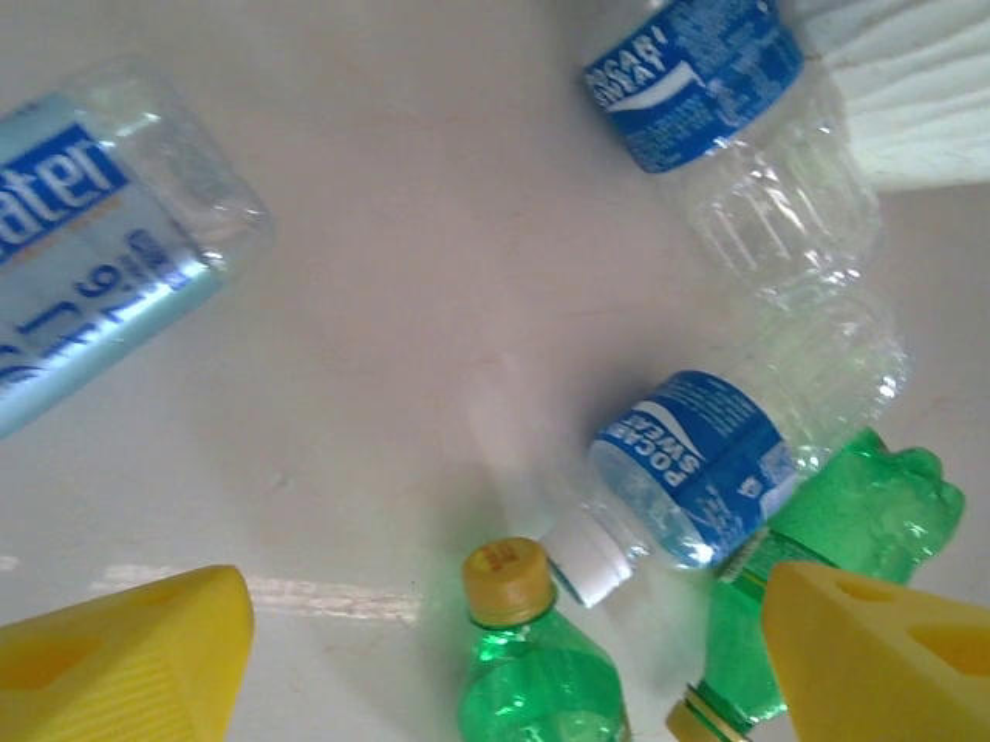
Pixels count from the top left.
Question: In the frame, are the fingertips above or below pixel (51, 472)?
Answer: below

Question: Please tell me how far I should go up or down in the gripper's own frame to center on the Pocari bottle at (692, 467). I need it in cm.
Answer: 4.5cm down

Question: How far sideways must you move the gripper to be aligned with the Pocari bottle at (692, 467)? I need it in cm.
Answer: 6.3cm to the right

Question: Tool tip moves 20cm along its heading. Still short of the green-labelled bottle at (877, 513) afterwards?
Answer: no

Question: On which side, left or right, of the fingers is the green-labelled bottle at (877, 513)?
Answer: right

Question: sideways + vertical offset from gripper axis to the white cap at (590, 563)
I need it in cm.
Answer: 3.0cm to the right, then 7.6cm down

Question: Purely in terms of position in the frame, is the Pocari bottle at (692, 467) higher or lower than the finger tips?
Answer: higher

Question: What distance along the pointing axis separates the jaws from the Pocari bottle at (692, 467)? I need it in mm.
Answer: 99mm

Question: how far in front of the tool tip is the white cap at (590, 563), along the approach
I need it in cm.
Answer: 8.8cm

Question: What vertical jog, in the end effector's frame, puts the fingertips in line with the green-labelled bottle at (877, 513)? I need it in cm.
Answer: 9.2cm down

